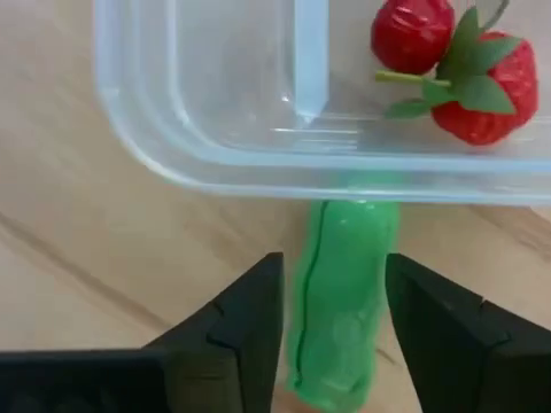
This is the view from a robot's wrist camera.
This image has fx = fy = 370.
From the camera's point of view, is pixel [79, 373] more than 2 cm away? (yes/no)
yes
